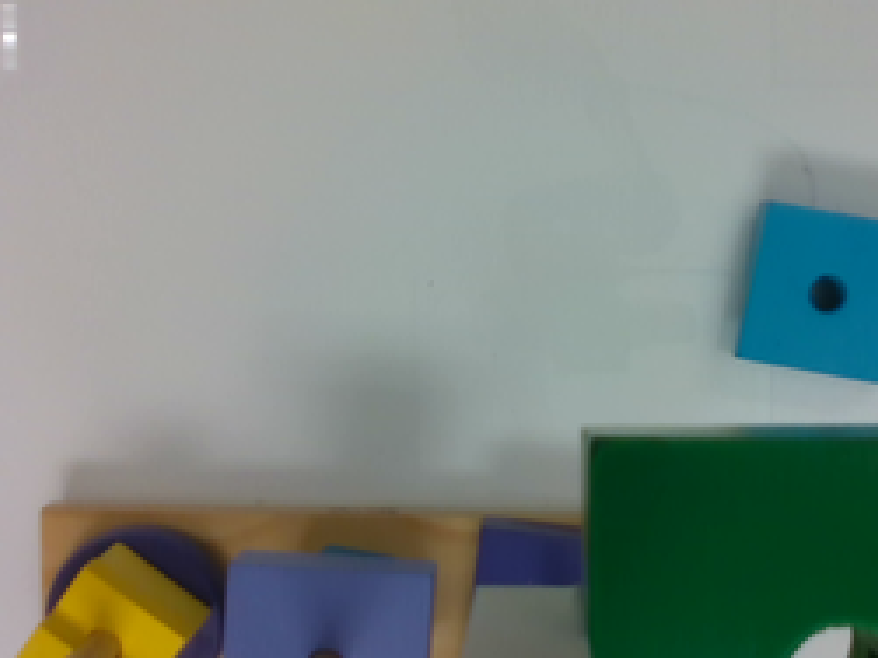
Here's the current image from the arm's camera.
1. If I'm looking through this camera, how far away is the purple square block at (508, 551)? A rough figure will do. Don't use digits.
forty-seven centimetres
